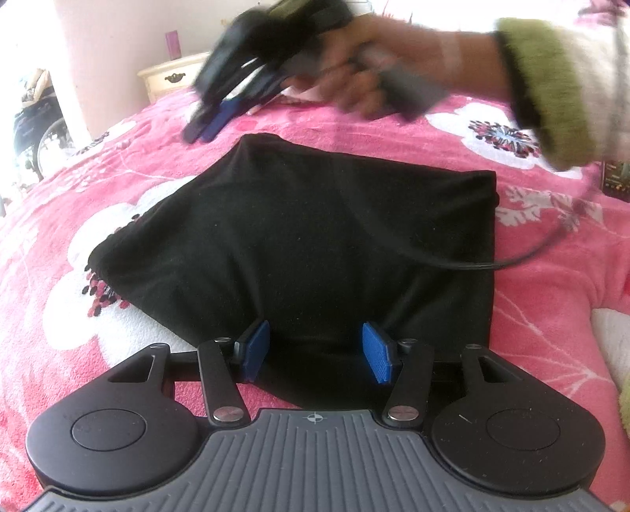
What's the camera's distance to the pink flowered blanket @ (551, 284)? 17.4 cm
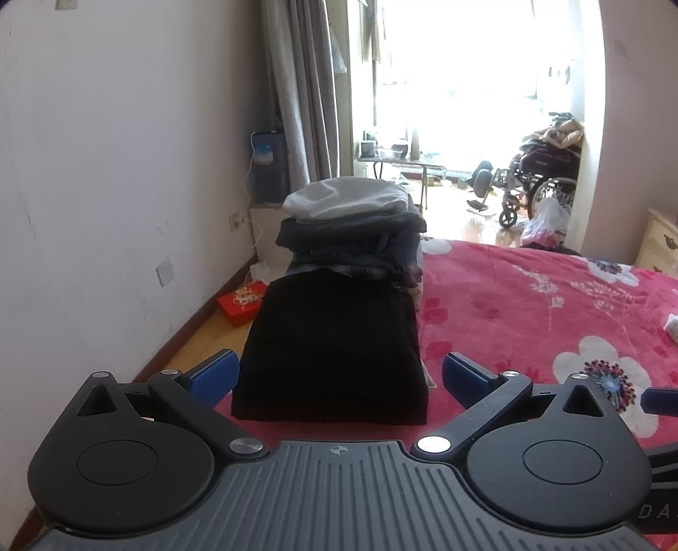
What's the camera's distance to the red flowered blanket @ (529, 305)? 56.7 cm
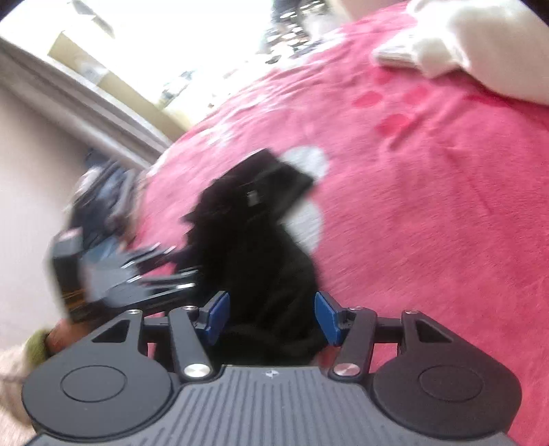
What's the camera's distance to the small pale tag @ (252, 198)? 31.1 cm
